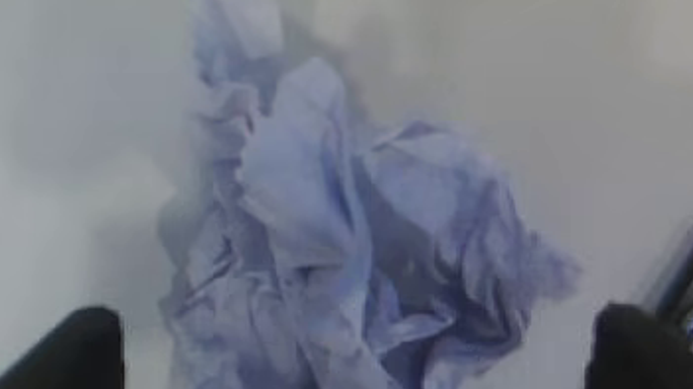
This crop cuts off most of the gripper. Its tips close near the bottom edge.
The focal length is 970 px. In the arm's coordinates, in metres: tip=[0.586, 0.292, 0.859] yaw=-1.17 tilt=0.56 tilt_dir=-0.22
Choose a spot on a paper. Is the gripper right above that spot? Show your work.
Paper: pixel (350, 352)
Where the gripper would land: (222, 307)
Error right in the picture ≈ 0.011 m
Error up in the picture ≈ -0.002 m
Picture right, in the arm's axes = (cos(yaw), sin(yaw)) = (cos(-1.17), sin(-1.17)) = (0.390, -0.921)
Picture up, in the arm's axes = (-sin(yaw), cos(yaw)) = (0.921, 0.390)
Move = error right * picture right + error up * picture up = 0.011 * (0.390, -0.921) + (-0.002) * (0.921, 0.390) = (0.002, -0.011) m
New position = tip + move = (0.586, 0.292) + (0.002, -0.011) = (0.588, 0.281) m
Distance to move = sqrt(0.002^2 + (-0.011)^2) = 0.011 m
Lined up (within 0.02 m)? 0.011 < 0.02, so yes
